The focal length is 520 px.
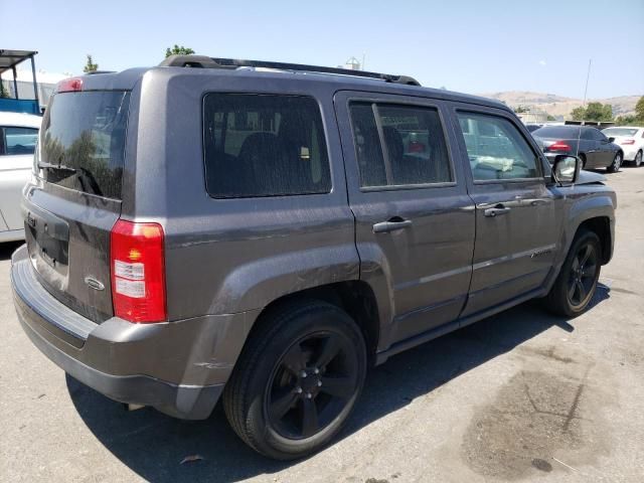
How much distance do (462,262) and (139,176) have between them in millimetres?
2096

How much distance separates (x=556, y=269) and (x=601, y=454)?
1832mm

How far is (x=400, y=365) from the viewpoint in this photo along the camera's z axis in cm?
383

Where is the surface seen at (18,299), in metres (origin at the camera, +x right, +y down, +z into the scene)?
(-1.62, 0.31, 2.79)

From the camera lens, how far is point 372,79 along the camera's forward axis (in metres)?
3.04

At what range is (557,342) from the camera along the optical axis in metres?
4.35

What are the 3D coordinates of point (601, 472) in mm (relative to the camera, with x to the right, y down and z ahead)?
(1453, 1202, 2725)

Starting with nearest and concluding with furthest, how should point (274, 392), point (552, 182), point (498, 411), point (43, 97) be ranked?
1. point (274, 392)
2. point (498, 411)
3. point (552, 182)
4. point (43, 97)

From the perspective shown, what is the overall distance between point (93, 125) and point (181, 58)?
0.53 metres

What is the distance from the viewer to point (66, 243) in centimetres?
245

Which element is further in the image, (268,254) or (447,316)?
(447,316)

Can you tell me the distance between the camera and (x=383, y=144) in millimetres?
2943

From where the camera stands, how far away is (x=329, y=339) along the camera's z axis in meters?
2.71

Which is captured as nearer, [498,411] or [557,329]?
[498,411]

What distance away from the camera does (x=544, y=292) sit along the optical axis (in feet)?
14.4

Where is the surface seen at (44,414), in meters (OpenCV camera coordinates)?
(-1.61, 1.00, 3.03)

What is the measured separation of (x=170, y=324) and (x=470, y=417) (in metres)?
1.98

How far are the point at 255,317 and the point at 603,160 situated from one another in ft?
57.0

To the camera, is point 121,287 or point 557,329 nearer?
point 121,287

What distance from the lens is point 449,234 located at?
10.5ft

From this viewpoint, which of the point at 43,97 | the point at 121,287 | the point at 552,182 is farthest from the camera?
the point at 43,97

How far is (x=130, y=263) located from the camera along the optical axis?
6.87 ft

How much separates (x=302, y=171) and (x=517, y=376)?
2296 mm
